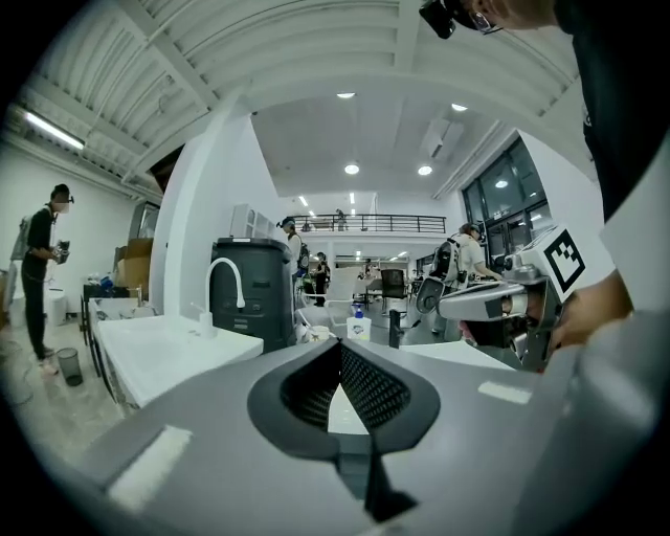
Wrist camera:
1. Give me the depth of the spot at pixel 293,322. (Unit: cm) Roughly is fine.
136 centimetres
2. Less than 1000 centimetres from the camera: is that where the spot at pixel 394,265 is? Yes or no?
yes
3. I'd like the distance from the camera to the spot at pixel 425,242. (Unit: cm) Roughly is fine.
579 centimetres
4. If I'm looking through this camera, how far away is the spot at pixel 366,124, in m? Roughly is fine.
3.79 metres
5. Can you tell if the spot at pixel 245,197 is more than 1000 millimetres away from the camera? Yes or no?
yes
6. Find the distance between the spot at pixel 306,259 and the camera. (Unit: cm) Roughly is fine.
215 centimetres
